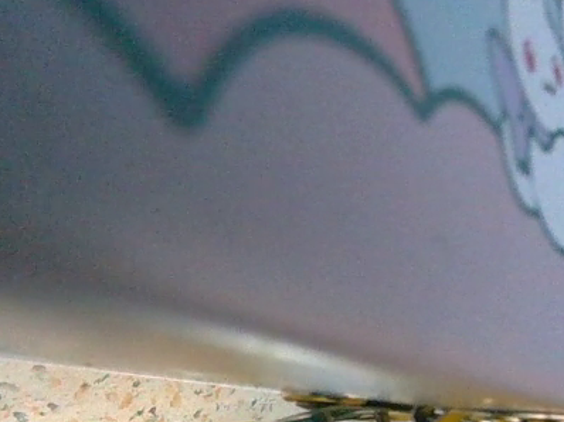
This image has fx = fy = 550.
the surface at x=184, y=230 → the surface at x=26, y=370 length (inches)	4
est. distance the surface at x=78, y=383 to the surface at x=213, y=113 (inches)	4
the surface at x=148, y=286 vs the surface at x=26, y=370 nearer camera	surface at x=148, y=286
